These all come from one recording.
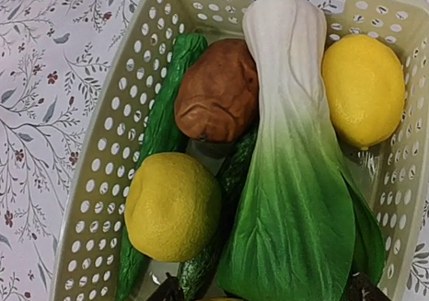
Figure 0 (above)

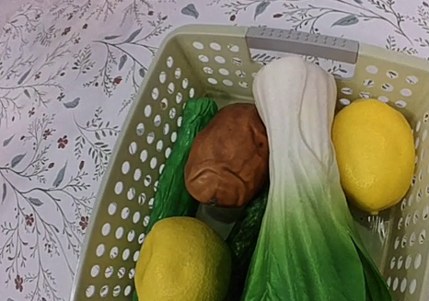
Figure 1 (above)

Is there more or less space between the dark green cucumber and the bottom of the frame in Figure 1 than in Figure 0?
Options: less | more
less
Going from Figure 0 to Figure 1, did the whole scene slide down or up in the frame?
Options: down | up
down
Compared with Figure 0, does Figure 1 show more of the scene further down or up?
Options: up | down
up
